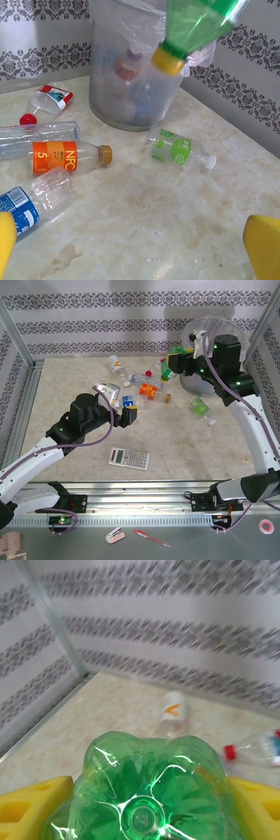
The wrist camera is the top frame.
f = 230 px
Question: side-to-side offset of the bin at (132, 76) from fingertips
In cm, please.
Answer: 0.4 centimeters to the right

Question: Forward gap along the gripper's pointing direction between gripper tips and the bin at (132, 76), in cm?
Answer: 40.6 centimeters

Question: Which way is the blue-labelled bottle at (27, 204), left or right of the gripper jaws?
Answer: Left

Question: remaining gripper advance to the blue-labelled bottle at (27, 204), in cm?
Answer: 18.1 centimeters

